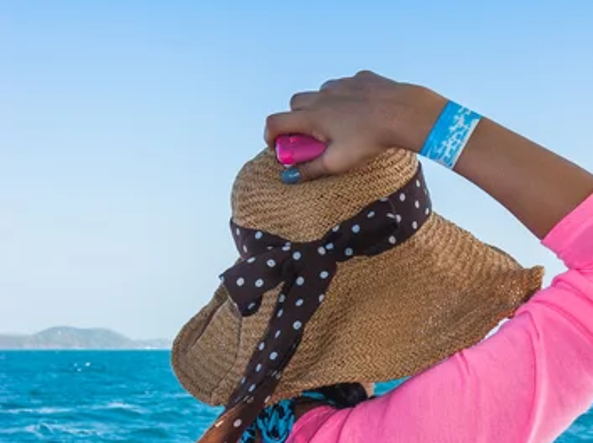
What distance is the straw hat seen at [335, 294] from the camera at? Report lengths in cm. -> Approx. 144.8 centimetres.
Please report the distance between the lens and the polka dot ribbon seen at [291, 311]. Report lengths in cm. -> Approx. 140.3 centimetres.
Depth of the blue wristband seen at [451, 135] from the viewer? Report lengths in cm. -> Approx. 136.4 centimetres.
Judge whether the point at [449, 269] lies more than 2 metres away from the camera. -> No.
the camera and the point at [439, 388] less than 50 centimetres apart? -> No.
